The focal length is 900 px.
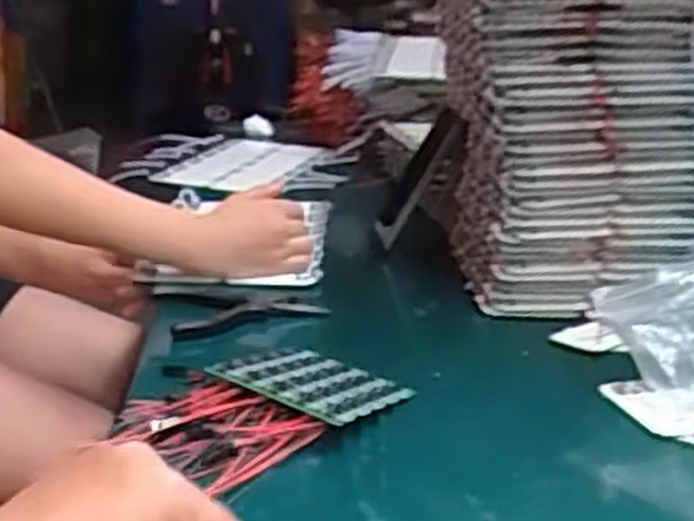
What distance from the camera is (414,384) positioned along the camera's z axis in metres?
0.687

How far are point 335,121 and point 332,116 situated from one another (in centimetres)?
1.4

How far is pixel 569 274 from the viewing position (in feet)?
2.751

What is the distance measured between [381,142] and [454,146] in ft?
1.228

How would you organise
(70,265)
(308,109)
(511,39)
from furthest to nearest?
(308,109)
(70,265)
(511,39)

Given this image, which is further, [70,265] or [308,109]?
[308,109]

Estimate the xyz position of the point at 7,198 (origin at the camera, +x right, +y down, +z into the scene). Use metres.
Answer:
(-0.301, -0.053, 0.804)

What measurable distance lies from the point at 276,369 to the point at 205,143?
94.1 cm

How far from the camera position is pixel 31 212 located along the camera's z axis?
0.818 m

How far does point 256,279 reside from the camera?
89.3cm

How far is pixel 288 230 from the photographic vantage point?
0.907 m

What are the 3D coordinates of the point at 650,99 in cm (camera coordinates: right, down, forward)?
(26.1, -13.5, 81.5)

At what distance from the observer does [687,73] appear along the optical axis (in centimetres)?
81.6

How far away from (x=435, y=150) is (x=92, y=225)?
0.409m

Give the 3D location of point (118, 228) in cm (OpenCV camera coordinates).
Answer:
(-21.2, -2.8, 84.1)

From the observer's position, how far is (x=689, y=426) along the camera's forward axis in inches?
25.05

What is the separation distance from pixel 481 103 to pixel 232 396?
1.398ft

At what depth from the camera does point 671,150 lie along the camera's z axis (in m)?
0.820

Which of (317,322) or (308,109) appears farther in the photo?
(308,109)

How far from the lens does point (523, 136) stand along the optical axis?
82.4cm

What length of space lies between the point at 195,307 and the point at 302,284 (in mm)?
135

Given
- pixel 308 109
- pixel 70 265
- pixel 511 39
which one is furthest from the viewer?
pixel 308 109
